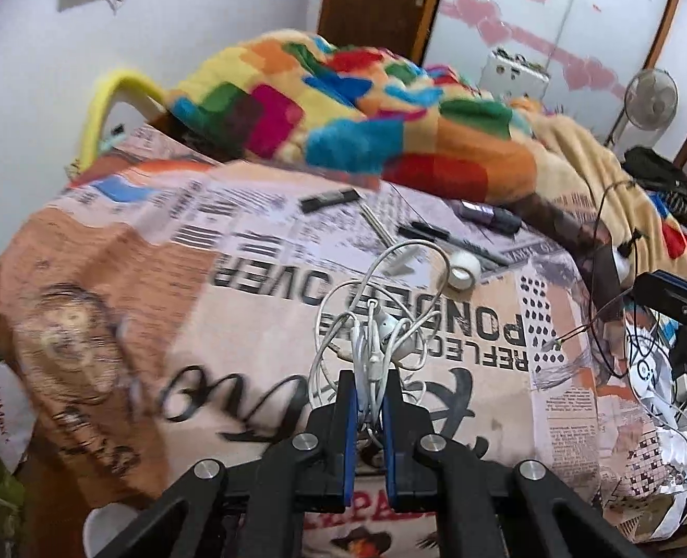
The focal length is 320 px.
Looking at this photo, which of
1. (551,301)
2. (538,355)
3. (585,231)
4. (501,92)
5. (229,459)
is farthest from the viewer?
(501,92)

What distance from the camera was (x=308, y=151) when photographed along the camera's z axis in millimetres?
531

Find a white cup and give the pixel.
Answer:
(110, 532)

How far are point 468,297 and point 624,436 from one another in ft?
1.049

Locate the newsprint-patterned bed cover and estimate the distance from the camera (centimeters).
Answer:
[245, 287], 29.6 centimeters

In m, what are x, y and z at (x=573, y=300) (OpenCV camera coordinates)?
(0.291, 0.023, 0.332)

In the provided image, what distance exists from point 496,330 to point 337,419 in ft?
0.836

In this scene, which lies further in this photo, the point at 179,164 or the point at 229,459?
the point at 179,164

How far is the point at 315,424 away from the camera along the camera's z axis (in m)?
0.087

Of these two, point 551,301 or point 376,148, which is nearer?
point 551,301

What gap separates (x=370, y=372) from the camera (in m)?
0.113

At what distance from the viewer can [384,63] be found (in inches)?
28.38

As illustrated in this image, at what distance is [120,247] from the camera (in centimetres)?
29.5

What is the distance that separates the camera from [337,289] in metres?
0.303

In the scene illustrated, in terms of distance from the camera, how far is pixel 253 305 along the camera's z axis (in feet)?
0.928

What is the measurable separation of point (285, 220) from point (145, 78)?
117.5 cm

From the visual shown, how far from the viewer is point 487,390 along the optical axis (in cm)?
24.8

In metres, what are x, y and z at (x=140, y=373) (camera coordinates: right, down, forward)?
(-0.178, 0.077, 0.229)

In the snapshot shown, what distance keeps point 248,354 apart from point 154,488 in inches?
7.29
